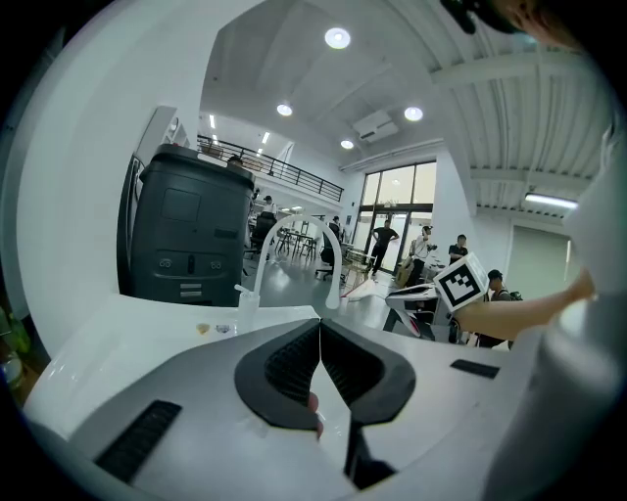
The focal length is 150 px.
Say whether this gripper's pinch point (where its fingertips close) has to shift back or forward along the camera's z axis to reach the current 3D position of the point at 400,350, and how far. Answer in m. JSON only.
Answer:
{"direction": "back", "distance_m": 0.053}

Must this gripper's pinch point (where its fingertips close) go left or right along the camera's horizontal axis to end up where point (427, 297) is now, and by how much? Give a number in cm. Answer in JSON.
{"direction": "right", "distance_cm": 18.9}

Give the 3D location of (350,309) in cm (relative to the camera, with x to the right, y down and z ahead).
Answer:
(44.9, 80.0, 183.4)

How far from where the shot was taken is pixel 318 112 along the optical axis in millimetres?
3912

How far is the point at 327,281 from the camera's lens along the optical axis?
8.951 feet

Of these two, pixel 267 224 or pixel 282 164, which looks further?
pixel 282 164

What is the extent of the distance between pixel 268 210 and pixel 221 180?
3143 millimetres

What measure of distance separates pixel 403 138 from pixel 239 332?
6.37 meters

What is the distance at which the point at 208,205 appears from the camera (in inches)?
21.68

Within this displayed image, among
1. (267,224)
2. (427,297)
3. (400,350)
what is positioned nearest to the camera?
(400,350)

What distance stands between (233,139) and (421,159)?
684.3 centimetres

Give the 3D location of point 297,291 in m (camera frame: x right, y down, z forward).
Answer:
(-0.269, 0.610, 2.076)

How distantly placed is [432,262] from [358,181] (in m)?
4.80

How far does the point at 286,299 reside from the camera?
5.846 feet

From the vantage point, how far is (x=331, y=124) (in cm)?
444.6

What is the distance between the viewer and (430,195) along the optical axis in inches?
157.99

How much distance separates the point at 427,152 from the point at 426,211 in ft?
6.64

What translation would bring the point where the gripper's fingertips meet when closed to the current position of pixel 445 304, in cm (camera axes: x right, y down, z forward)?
(20.5, 3.9, 7.9)

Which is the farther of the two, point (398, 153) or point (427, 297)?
point (398, 153)

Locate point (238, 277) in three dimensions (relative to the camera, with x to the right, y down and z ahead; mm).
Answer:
(-430, 158, 759)

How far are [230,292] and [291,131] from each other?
6234 millimetres

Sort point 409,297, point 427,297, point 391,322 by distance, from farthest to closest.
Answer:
1. point 391,322
2. point 409,297
3. point 427,297

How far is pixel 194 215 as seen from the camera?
51.6 cm

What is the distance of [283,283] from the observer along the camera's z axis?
2.25 metres

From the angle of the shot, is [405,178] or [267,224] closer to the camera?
[267,224]

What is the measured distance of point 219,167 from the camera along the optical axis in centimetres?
50.9

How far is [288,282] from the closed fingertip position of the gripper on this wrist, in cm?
231.7
